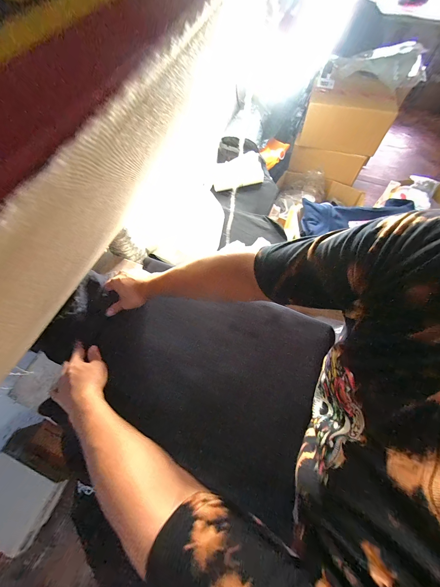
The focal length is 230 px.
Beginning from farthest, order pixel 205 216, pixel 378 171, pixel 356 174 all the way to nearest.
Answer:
pixel 378 171, pixel 356 174, pixel 205 216

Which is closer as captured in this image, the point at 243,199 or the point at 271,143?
the point at 243,199

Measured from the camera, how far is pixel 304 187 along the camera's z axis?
159.5cm

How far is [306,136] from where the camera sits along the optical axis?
53.43 inches

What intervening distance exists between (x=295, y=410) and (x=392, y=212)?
0.996m

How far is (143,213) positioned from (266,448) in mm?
1526

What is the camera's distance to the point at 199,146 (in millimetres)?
1384

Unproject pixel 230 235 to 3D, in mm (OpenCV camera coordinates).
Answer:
(43, -241, 963)

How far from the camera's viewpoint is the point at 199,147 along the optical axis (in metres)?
1.392

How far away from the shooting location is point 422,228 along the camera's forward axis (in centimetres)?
19.9

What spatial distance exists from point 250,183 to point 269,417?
1066mm

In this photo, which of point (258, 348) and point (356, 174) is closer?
point (258, 348)

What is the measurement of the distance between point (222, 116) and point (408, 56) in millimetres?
1136

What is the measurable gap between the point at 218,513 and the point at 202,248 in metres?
0.982

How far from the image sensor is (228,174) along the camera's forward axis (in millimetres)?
1160

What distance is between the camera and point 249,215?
3.276 feet

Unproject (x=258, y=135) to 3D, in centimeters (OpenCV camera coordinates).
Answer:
(20.1, -83.0, 121.1)

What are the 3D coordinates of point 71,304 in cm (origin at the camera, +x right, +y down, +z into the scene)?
(-30.1, 2.1, 46.7)

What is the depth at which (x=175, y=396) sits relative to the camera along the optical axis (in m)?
0.461

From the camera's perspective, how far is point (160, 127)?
137.9 cm

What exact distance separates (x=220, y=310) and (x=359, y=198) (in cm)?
159.7

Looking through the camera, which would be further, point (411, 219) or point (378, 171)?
point (378, 171)

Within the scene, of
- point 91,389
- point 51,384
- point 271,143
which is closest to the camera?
point 91,389
